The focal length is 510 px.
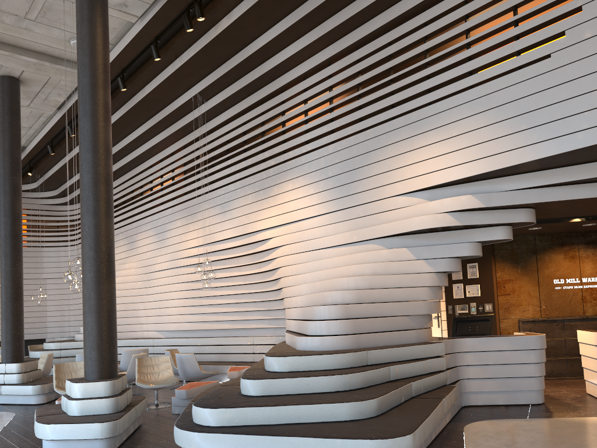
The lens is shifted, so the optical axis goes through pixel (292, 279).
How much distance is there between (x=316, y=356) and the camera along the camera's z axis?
5.49m

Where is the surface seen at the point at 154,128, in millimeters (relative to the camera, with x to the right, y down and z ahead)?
(-3076, -3357, 11432)

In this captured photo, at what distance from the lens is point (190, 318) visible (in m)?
11.5

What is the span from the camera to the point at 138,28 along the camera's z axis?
26.9 ft

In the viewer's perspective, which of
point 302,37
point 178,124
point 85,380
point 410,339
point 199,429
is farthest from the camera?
point 178,124

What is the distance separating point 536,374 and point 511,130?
3168mm

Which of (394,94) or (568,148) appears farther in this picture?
(394,94)

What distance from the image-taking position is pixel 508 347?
6794mm

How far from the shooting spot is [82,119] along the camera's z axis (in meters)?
6.06

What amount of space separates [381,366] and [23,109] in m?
10.2

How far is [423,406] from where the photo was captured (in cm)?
514

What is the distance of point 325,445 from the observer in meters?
4.07

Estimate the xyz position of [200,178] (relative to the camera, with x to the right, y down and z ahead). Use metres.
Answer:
(-1.97, -2.17, 11.06)

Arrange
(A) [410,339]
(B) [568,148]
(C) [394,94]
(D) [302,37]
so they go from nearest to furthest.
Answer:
(B) [568,148] → (A) [410,339] → (C) [394,94] → (D) [302,37]

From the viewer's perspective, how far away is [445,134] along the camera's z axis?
639 centimetres

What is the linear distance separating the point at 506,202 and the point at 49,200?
15.6m

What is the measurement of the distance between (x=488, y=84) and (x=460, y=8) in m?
1.12

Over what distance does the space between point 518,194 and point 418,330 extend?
2020mm

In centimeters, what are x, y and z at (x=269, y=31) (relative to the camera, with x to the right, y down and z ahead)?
(-35, -385, 796)

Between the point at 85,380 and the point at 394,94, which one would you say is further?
the point at 394,94

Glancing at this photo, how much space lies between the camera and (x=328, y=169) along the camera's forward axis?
7.96m

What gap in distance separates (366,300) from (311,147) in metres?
3.04

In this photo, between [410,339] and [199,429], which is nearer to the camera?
[199,429]
